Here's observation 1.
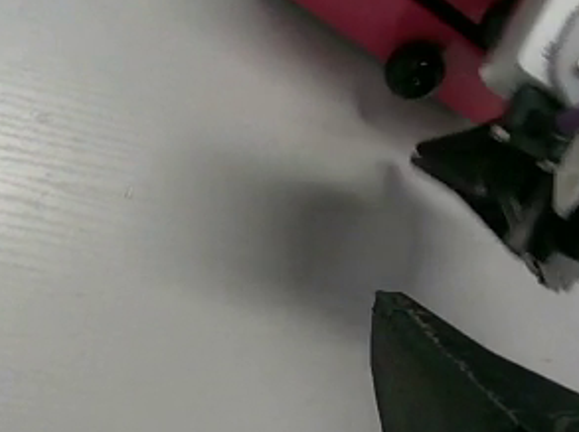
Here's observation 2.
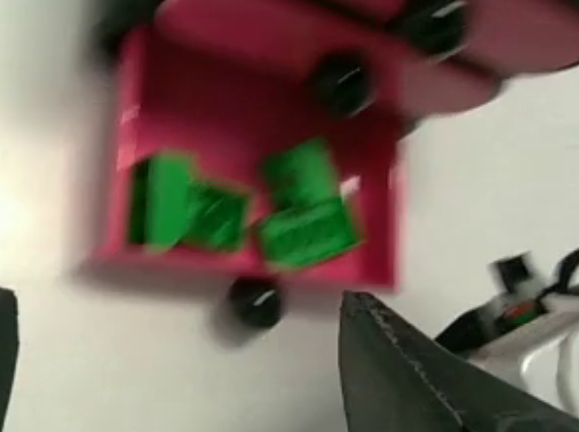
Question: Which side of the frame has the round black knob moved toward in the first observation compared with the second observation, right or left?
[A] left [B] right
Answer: [B]

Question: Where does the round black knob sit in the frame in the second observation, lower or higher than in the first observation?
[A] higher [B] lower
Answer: [B]

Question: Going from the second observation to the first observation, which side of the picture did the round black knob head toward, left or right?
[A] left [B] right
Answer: [B]

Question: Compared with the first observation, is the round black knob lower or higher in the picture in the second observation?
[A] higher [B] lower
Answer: [B]

